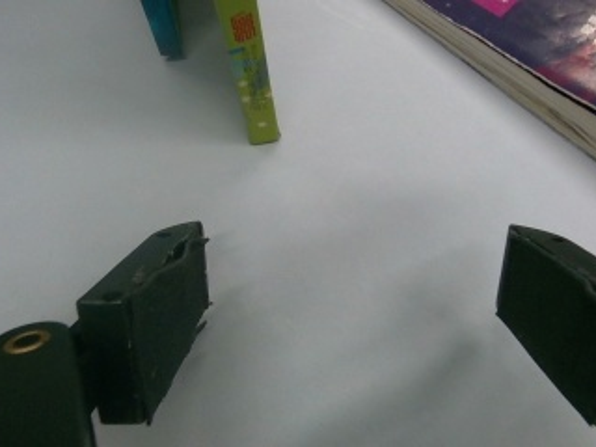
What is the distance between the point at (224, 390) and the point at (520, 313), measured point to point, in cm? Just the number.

6.8

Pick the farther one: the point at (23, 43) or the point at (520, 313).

point at (23, 43)

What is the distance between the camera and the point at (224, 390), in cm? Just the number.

9.6

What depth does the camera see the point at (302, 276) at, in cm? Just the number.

11.2

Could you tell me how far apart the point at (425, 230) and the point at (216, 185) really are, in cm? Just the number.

6.6

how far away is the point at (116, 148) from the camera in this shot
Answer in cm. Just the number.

13.4

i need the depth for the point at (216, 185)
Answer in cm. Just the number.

12.7

